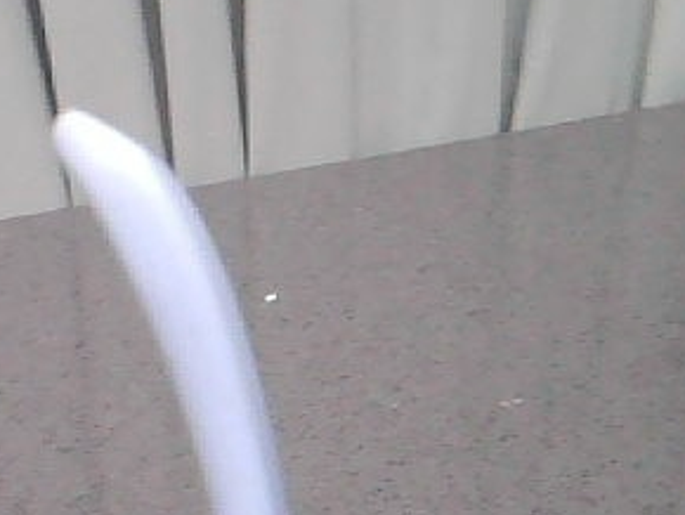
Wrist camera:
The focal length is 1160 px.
* **distance from camera to the surface at (x=419, y=36):** 95 centimetres
* **viewer distance to the surface at (x=317, y=5):** 89 centimetres
* **farther item, the surface at (x=147, y=268) vs the surface at (x=98, y=95):** the surface at (x=98, y=95)
* **camera range to the surface at (x=166, y=258):** 9 centimetres
* **camera range to the surface at (x=213, y=367):** 10 centimetres
* **estimated 3D distance, the surface at (x=419, y=36) to the surface at (x=166, y=258):** 87 centimetres
* **range to the surface at (x=542, y=473):** 62 centimetres
